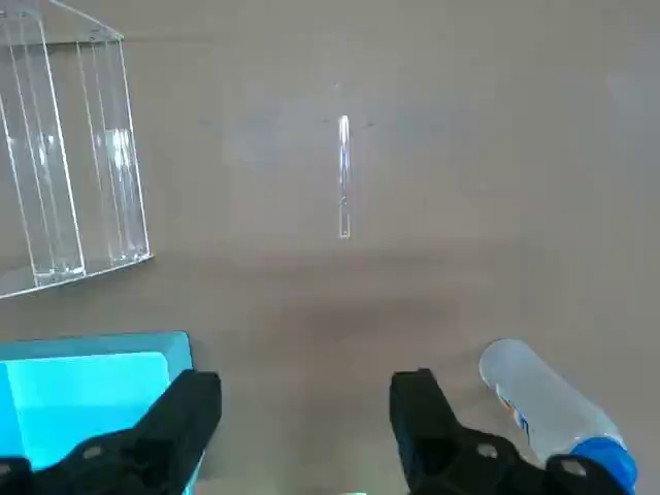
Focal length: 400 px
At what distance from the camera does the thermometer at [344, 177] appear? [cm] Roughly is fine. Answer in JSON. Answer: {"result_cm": 58}
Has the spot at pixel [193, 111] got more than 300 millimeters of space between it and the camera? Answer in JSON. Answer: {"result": true}
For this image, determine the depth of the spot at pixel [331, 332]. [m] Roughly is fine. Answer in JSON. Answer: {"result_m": 0.63}
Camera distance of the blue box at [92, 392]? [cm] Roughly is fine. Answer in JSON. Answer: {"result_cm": 61}
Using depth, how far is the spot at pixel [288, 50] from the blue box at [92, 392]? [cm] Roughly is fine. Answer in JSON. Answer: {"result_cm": 59}
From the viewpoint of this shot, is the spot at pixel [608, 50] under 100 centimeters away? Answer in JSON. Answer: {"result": true}
